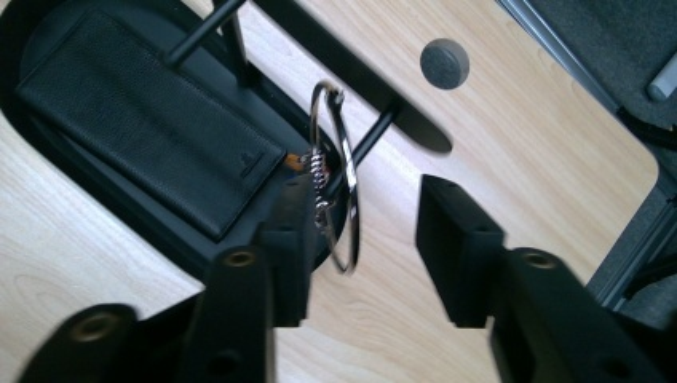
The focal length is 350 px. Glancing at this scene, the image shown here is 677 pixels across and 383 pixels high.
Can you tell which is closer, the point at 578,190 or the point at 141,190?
the point at 141,190

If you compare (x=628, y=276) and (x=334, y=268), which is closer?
(x=334, y=268)

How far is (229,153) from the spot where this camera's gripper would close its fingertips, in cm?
20.0

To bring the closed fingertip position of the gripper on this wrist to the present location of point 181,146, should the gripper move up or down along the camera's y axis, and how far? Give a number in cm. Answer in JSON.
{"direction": "up", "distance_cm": 4.3}

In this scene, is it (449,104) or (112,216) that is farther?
(449,104)

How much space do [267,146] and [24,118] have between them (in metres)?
0.191

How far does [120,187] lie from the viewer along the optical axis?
280mm

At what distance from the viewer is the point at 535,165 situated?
1.114ft

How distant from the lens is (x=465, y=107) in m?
0.330

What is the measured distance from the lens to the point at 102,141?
0.866 feet

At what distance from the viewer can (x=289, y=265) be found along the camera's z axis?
3.03 inches

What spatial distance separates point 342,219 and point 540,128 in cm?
21.9

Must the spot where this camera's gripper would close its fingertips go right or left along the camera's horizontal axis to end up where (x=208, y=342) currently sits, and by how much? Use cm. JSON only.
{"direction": "left", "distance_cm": 2.8}

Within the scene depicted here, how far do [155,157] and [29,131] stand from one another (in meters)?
0.102

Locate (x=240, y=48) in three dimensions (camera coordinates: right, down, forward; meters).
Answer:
(-0.065, -0.095, 0.231)

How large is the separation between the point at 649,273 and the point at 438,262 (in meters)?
1.422

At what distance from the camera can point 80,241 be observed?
0.276 metres

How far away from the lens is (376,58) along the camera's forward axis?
0.318 metres

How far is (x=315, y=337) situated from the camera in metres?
0.302

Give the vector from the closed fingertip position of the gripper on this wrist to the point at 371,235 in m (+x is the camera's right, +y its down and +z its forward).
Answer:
(0.021, 0.033, 0.200)

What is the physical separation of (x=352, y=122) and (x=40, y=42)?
10.14 inches

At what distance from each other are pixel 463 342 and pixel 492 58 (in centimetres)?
27.3

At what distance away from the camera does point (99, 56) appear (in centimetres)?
26.9

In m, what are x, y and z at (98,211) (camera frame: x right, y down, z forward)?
(-0.193, 0.016, 0.278)

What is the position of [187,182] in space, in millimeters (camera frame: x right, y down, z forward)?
(-119, -7, 276)

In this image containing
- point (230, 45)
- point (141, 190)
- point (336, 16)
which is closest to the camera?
point (230, 45)

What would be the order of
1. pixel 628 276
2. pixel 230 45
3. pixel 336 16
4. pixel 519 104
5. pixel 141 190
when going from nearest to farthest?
pixel 230 45 < pixel 141 190 < pixel 336 16 < pixel 519 104 < pixel 628 276
